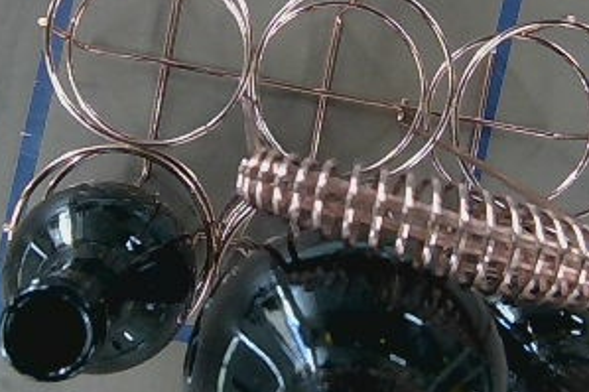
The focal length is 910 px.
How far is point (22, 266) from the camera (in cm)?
32.4
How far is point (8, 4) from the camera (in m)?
0.484
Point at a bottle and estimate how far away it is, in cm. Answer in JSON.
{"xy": [99, 259], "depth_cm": 29.1}
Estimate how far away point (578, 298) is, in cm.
18.3
